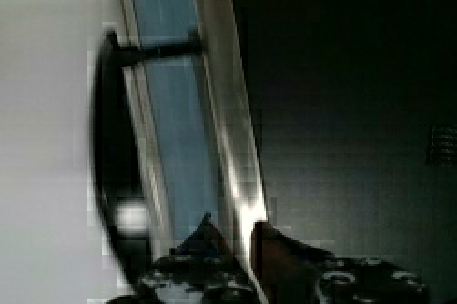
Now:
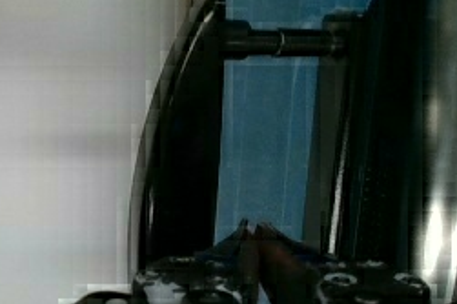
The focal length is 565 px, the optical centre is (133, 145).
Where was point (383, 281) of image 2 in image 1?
on the gripper
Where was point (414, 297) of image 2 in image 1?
on the gripper
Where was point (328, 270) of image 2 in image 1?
on the gripper
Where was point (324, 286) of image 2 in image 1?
on the gripper
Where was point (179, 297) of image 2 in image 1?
on the gripper
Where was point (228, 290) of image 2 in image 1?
on the gripper
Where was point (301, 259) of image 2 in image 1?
on the gripper
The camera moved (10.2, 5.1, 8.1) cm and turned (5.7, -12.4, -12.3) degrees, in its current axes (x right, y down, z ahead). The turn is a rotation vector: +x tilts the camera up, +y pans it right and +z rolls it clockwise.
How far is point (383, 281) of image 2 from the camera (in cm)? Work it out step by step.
Match in image 1: it moves with the camera, so can't triangulate
Depth by eye ≈ 12.5 cm
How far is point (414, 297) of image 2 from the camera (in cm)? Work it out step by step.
Match in image 1: it moves with the camera, so can't triangulate
Depth by eye ≈ 11.6 cm
